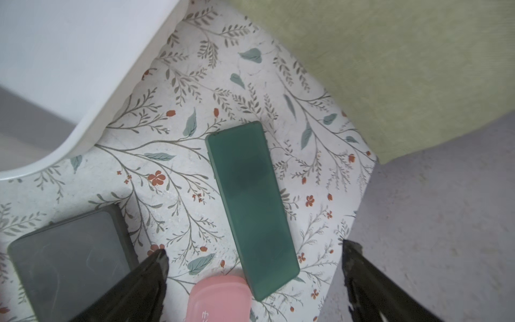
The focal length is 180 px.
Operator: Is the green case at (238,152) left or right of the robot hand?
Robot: Left
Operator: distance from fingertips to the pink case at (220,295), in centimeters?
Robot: Roughly 15.6 centimeters
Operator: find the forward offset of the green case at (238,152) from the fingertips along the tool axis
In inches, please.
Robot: Roughly 5.0 inches
